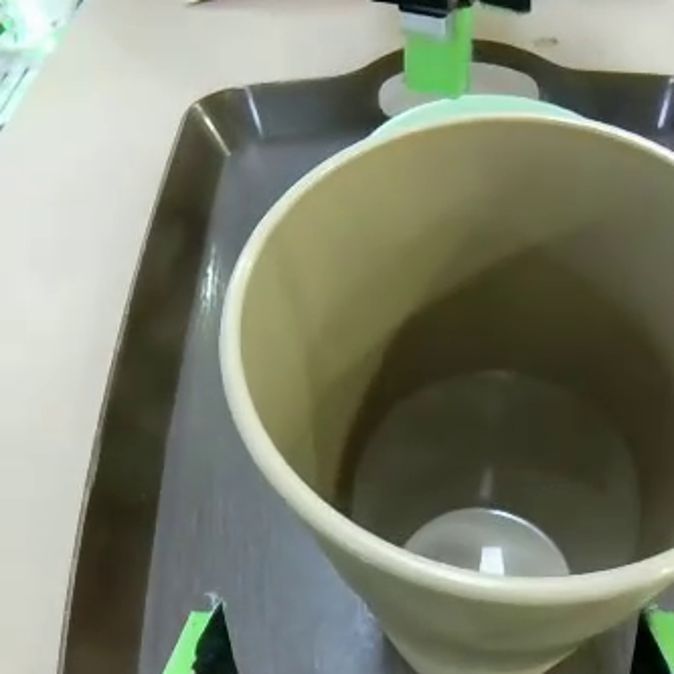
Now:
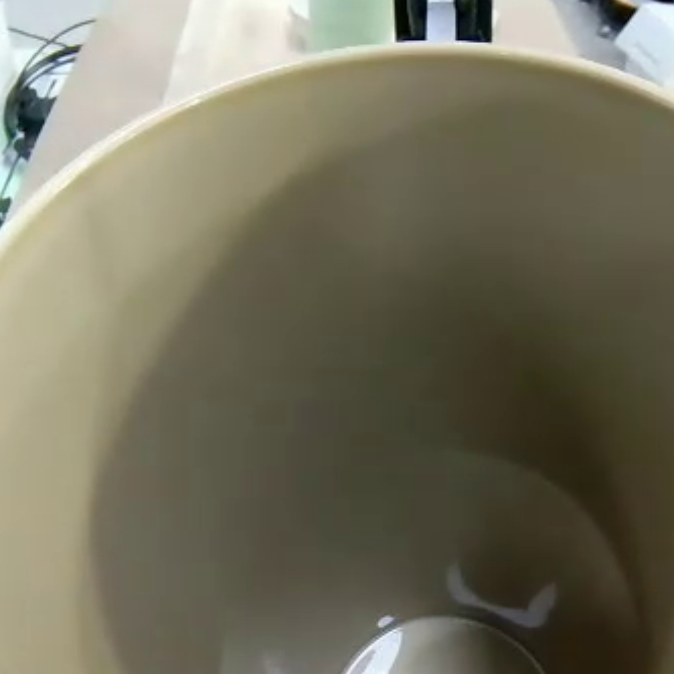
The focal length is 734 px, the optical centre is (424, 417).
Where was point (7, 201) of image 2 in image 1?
hidden
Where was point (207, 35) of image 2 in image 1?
out of view
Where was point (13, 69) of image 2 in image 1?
out of view
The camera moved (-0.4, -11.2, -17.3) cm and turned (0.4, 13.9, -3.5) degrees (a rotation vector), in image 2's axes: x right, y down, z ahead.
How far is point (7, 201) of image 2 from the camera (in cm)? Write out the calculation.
Match in image 1: hidden, so can't triangulate
Depth ≈ 71.2 cm
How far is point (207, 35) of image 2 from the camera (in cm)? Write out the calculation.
Match in image 1: out of view, so can't triangulate
Depth ≈ 70.7 cm
